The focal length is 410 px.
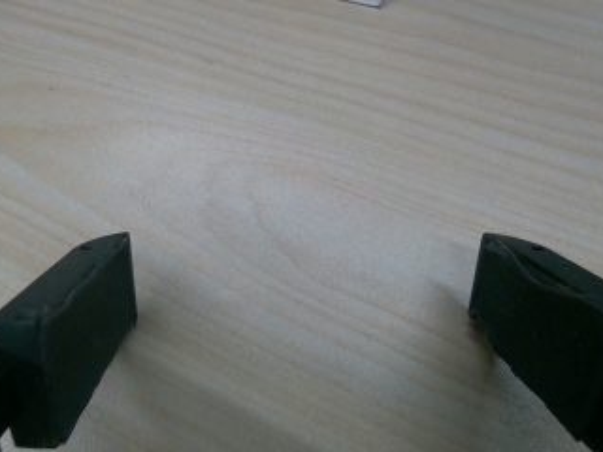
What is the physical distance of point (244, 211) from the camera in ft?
0.378

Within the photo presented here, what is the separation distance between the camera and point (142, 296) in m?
0.102

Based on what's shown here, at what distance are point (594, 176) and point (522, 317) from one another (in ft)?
0.257

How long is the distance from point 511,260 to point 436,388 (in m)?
0.037

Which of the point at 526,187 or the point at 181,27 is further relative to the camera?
the point at 181,27

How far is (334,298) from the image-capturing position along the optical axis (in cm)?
10.6

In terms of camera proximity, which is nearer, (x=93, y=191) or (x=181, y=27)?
(x=93, y=191)

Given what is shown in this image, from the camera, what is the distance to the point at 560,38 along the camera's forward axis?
0.524 feet

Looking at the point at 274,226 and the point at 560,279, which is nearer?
the point at 560,279

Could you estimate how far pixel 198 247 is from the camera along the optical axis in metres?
0.109

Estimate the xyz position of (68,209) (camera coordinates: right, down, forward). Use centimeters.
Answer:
(-6.7, -0.5, 11.1)

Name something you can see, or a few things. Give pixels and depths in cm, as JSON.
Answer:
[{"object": "counter", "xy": [262, 142], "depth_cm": 12.8}]

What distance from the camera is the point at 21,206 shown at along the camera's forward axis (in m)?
0.111

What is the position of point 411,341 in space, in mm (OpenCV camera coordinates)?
(26, 28, 102)

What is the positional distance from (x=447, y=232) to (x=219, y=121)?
7.7 cm

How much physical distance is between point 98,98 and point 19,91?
0.093 ft

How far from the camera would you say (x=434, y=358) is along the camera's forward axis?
0.101m

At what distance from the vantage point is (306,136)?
0.426ft
